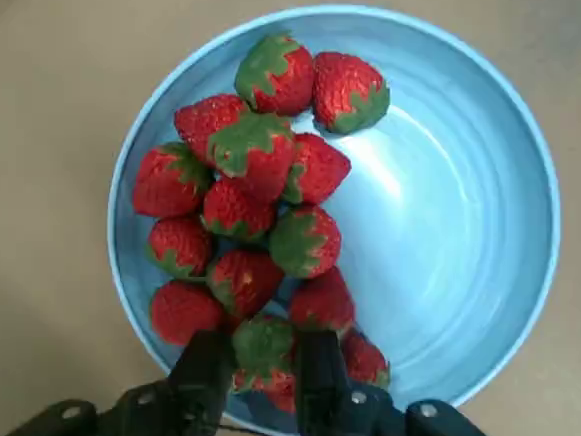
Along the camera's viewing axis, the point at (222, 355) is 5.0 in out.
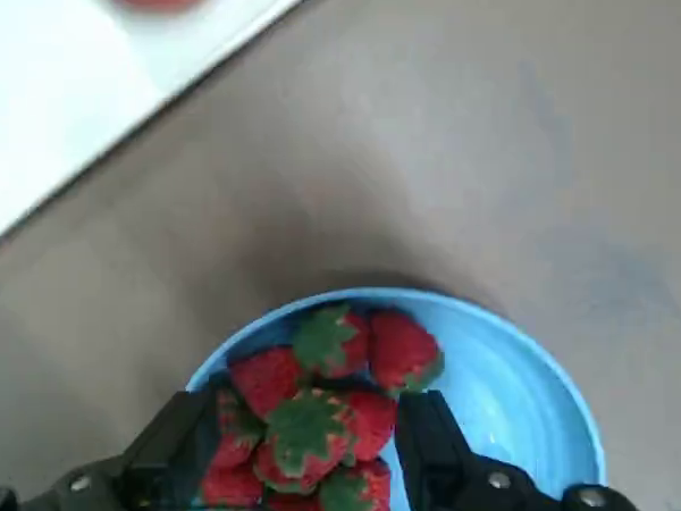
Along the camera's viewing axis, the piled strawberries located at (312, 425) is 6.3 in out.
